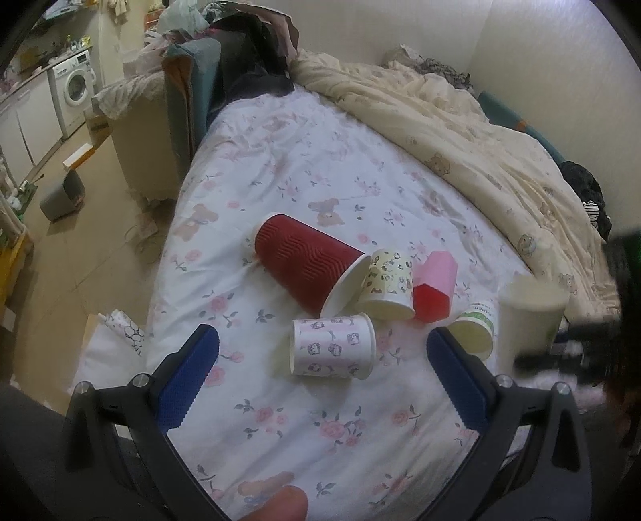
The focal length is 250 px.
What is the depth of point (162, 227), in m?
0.850
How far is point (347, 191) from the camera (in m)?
0.438
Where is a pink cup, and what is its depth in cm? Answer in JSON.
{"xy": [435, 277], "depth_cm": 29.3}
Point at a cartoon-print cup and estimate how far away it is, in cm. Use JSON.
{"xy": [339, 346], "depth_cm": 20.8}
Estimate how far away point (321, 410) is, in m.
0.217
